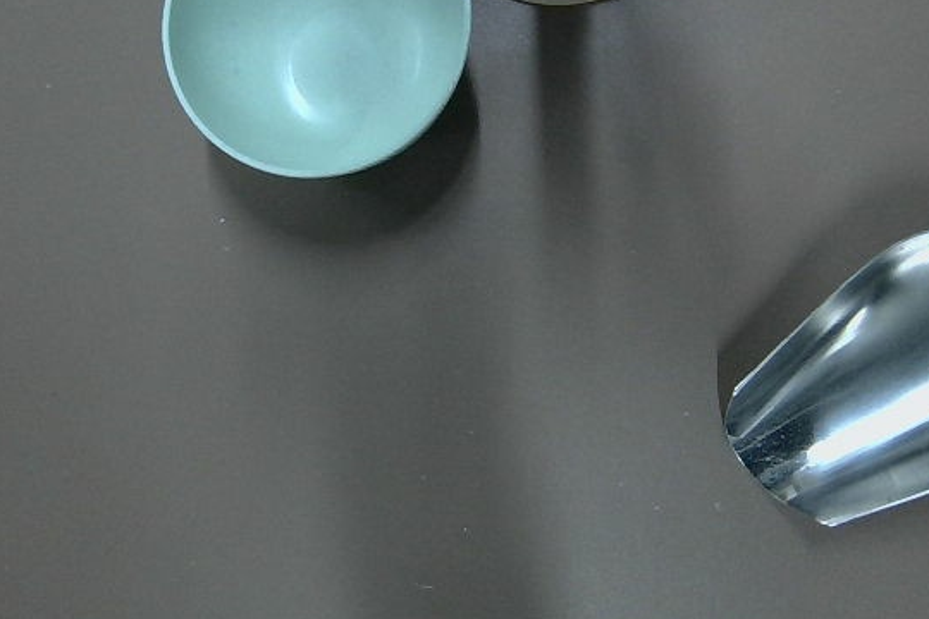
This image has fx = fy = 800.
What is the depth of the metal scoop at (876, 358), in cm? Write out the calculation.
True size ≈ 9.5 cm
Opposite edges: (849, 279), (924, 495)
Size in pixels = √((924 - 849)² + (495 - 279)²) = 229 px
Depth = focal length · true size / size in pixels = 800 · 9.5 / 229 = 33.2 cm
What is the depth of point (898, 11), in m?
0.37
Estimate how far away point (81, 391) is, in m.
0.40
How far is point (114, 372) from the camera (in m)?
0.40
